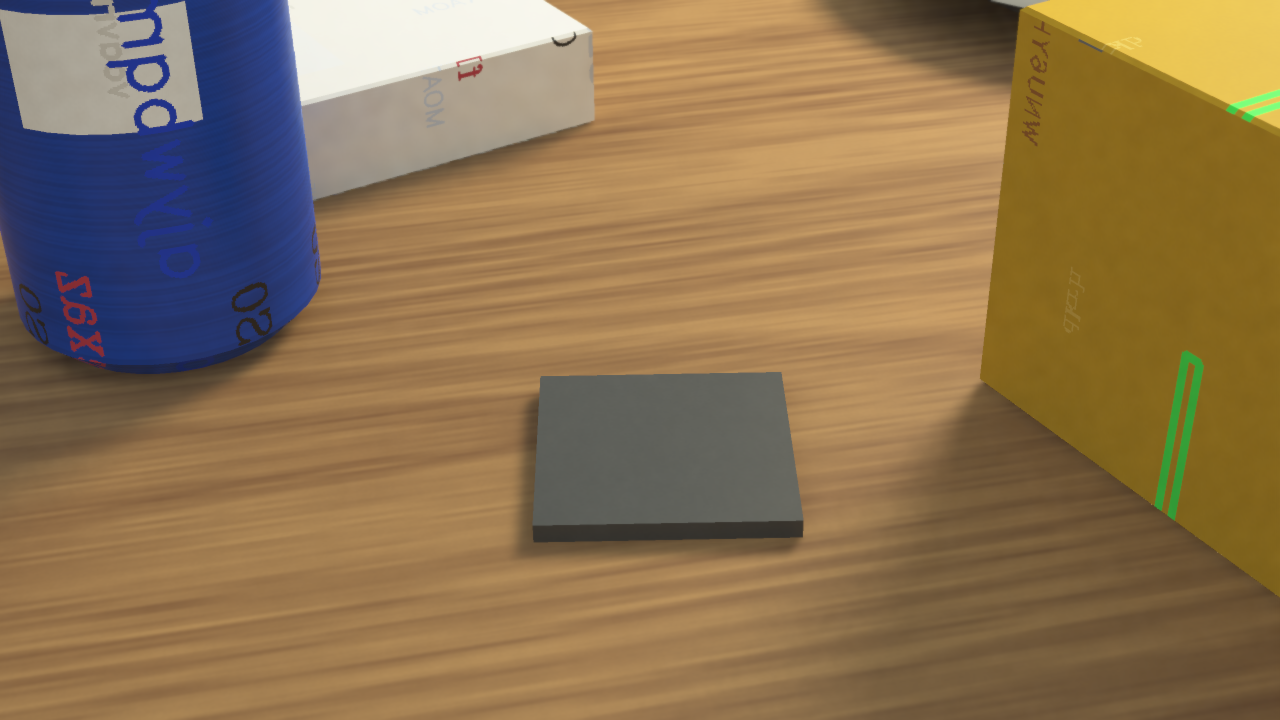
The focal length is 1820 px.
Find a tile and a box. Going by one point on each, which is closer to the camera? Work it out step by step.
Tile: at (664, 458), depth ~ 33.4 cm
Box: at (432, 82), depth ~ 43.0 cm
Depths: 33.4 < 43.0
Closer: tile
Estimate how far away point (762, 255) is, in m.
0.41
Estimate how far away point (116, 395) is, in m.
0.36
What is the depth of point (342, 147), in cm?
42.5
